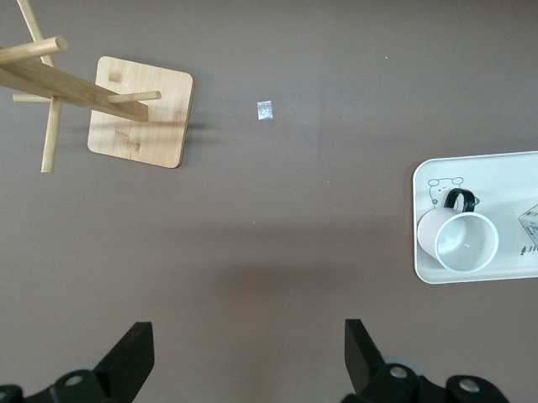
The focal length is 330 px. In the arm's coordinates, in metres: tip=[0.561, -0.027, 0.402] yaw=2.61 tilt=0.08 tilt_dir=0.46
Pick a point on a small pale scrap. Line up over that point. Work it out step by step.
Small pale scrap: at (265, 108)
Going straight down, the gripper lands at: (275, 206)
Offset right in the image ≈ -0.014 m
Offset up in the image ≈ 0.164 m
Image right, in the arm's axes = (cos(yaw), sin(yaw)) = (cos(2.61), sin(2.61)) = (-0.862, 0.507)
Image up, in the arm's axes = (-sin(yaw), cos(yaw)) = (-0.507, -0.862)
Move = offset right × image right + offset up × image up = -0.014 × (-0.862, 0.507) + 0.164 × (-0.507, -0.862) = (-0.071, -0.148) m
Goal = tip + move = (0.561, -0.027) + (-0.071, -0.148) = (0.490, -0.175) m
Length of the move = √((-0.071)² + (-0.148)²) = 0.164 m
Lined up before the move (within 0.02 m)? 0.164 ≥ 0.02, so no
